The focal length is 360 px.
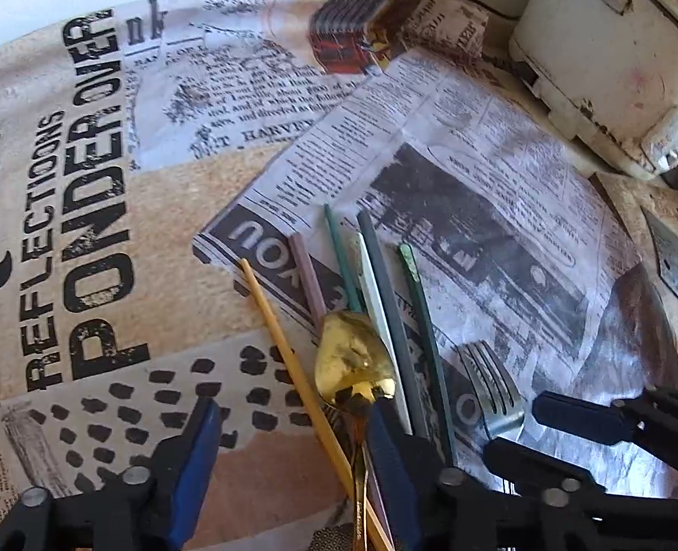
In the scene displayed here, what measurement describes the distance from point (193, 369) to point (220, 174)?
109 millimetres

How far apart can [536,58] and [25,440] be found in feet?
1.649

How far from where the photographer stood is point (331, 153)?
21.4 centimetres

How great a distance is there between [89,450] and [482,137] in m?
0.325

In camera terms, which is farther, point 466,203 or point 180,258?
point 466,203

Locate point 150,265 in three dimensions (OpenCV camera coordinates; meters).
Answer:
(-0.091, -0.006, 0.159)

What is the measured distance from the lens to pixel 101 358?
13.5cm

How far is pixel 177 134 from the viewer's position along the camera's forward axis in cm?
19.9

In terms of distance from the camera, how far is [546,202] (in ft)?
0.816

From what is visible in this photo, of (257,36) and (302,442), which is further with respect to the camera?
(257,36)

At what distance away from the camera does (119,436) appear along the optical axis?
122mm

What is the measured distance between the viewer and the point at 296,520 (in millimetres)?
124

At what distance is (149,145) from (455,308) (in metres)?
0.202

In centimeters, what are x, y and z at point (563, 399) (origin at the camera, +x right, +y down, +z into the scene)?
(11.2, 5.6, 14.5)

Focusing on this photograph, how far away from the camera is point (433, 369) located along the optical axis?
6.34 inches

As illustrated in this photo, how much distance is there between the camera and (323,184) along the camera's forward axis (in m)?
0.201

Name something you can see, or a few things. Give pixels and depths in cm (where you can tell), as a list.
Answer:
- white rice cooker [630, 53]
- wooden chopstick [295, 360]: 15.2 cm
- gold spoon [354, 360]: 15.0 cm
- newspaper-print cloth [71, 266]: 14.9 cm

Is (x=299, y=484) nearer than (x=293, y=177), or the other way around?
(x=299, y=484)
